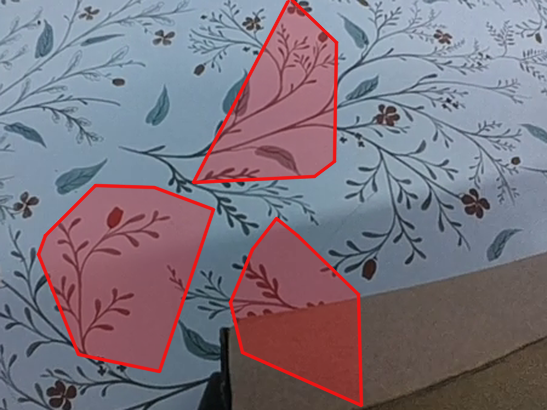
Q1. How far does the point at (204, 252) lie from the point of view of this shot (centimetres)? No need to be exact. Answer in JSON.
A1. {"answer_cm": 20}

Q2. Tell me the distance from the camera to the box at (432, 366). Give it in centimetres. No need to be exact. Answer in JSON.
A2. {"answer_cm": 8}

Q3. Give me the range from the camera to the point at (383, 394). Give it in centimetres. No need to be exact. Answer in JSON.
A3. {"answer_cm": 8}

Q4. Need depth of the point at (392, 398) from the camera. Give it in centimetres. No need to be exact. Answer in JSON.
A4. {"answer_cm": 8}

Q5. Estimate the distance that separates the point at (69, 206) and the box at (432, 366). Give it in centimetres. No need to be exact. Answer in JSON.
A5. {"answer_cm": 19}

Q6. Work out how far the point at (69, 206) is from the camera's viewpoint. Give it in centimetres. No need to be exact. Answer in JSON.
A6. {"answer_cm": 20}

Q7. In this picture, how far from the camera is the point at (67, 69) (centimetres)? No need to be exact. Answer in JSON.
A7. {"answer_cm": 23}

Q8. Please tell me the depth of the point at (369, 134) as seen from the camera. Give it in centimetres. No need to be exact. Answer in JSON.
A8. {"answer_cm": 23}

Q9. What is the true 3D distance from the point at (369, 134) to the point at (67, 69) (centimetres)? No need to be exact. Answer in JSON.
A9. {"answer_cm": 19}

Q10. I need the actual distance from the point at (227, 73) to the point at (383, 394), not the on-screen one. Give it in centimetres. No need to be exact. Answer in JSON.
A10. {"answer_cm": 20}

